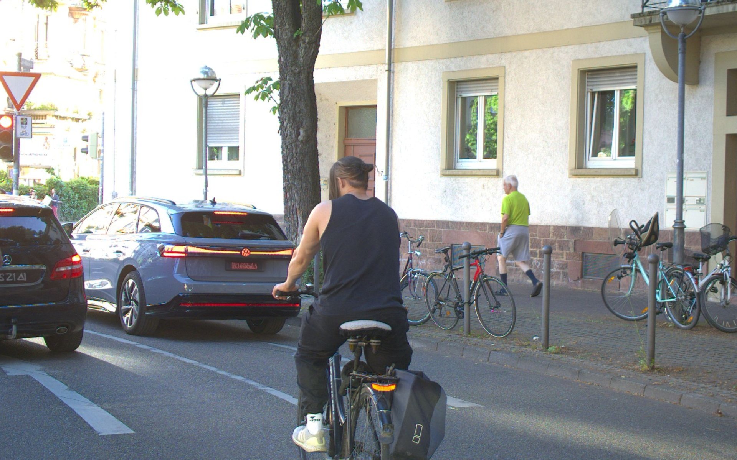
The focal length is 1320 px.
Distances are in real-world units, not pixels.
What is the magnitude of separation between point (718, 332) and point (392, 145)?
10.3 metres

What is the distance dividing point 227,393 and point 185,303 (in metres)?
3.67

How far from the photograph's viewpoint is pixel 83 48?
78902mm

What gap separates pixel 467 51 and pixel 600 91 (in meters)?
3.05

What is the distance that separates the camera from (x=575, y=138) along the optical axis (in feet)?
67.4

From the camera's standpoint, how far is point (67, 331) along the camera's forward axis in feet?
39.6

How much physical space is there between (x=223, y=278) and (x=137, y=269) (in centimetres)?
135

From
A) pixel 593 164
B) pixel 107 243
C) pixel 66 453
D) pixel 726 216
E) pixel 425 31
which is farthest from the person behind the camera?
pixel 425 31

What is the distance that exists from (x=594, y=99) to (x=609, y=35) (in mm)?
1030

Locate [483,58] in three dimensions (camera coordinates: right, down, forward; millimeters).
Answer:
(1977, -2800, 22229)

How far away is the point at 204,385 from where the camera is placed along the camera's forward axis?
10.8m

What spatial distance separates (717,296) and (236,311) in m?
5.39

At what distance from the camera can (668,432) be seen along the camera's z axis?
9151 millimetres

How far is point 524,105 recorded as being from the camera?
2151cm

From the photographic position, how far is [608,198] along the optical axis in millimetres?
19984

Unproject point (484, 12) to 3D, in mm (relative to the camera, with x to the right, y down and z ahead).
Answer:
(1997, -3579, 22248)

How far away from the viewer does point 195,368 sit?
11845mm

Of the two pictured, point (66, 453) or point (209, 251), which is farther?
point (209, 251)

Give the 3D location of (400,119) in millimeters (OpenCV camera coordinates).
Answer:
(623, -1898, 23698)

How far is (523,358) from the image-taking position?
1274 cm

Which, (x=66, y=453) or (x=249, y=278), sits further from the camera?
(x=249, y=278)

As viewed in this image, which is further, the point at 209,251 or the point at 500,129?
the point at 500,129

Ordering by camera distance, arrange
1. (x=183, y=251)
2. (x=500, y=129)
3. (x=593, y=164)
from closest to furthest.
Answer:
(x=183, y=251)
(x=593, y=164)
(x=500, y=129)
